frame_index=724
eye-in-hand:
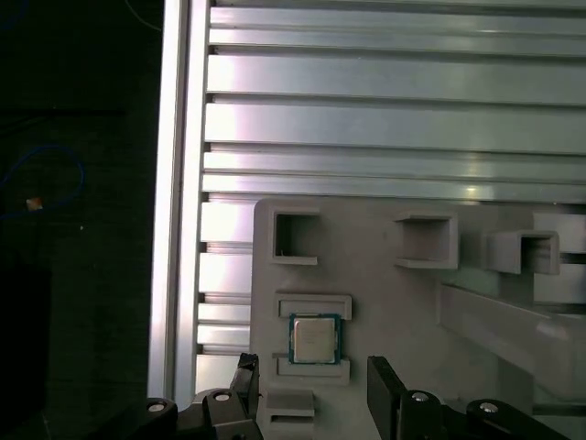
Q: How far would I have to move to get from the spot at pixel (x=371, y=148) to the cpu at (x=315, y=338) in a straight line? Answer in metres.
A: 0.153
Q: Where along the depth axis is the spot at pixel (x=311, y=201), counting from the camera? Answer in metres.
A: 0.284
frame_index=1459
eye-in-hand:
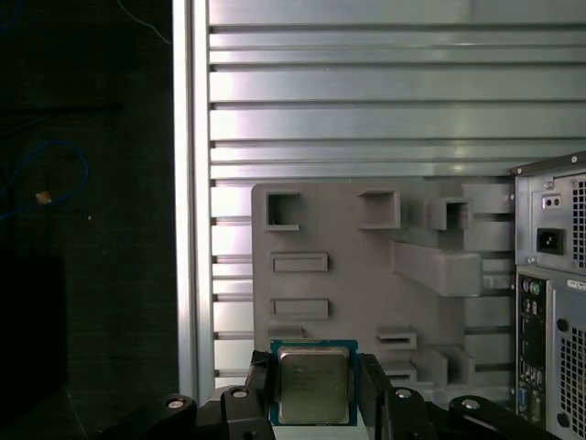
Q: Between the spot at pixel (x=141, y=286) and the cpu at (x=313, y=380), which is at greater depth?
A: spot at pixel (x=141, y=286)
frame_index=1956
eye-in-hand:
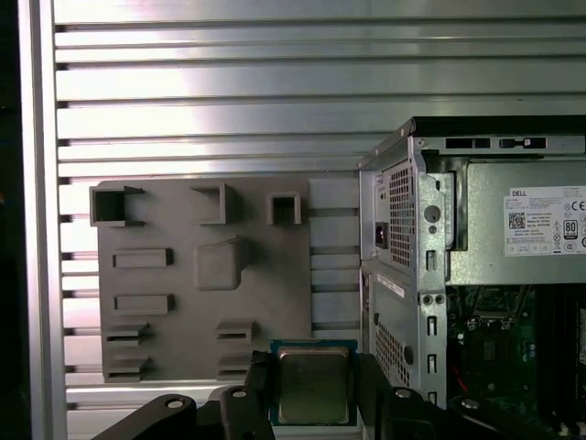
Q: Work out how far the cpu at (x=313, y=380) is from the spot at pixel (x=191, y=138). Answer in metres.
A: 0.302
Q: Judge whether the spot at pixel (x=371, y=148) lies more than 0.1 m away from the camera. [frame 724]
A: yep
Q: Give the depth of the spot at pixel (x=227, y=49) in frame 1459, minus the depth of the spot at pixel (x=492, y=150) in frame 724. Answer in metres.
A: 0.092
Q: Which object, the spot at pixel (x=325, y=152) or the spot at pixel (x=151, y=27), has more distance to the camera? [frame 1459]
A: spot at pixel (x=151, y=27)
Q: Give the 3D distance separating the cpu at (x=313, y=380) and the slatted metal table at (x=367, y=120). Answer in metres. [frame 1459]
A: 0.295
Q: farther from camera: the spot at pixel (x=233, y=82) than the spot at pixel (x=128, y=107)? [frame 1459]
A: nope
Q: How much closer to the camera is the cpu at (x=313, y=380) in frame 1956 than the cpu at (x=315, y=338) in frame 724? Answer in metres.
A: 0.114
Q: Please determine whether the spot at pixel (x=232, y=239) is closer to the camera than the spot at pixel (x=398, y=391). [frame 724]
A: nope
